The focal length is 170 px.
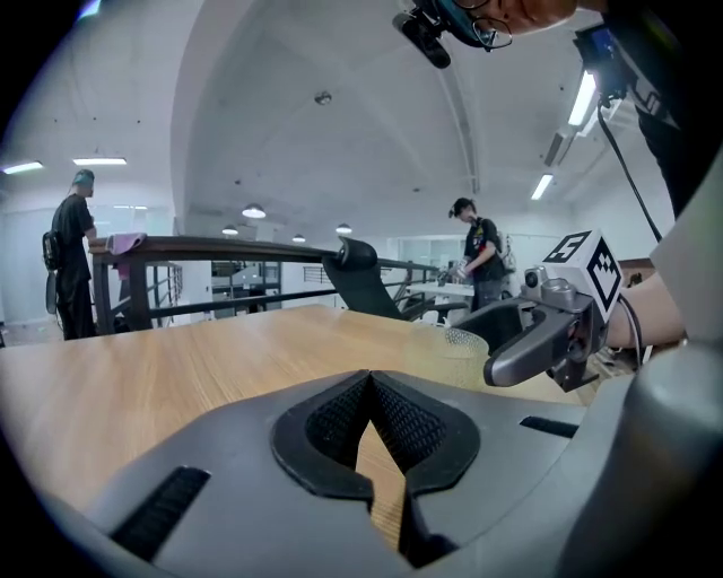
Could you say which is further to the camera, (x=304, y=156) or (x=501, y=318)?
(x=304, y=156)

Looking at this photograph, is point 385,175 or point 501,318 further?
point 385,175

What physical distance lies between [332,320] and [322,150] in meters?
3.801

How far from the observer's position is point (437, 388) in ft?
0.247

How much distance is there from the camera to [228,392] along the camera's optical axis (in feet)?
0.563

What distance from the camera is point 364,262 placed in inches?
37.99

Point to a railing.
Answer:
(205, 247)

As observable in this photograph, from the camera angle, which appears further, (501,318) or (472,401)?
(501,318)

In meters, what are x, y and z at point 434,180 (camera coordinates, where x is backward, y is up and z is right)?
(-3.928, 2.866, 1.833)

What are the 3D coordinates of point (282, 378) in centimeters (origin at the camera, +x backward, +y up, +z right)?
(-22.5, -13.9, -12.4)

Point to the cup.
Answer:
(449, 352)

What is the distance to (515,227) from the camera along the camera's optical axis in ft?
12.280

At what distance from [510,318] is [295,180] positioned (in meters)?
4.966

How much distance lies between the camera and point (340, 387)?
0.081m

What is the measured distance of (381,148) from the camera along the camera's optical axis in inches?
113.92

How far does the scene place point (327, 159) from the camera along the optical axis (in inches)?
124.57

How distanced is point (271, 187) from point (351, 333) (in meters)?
5.154

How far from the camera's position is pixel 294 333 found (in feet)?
1.310

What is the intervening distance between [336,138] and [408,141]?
138.7 cm
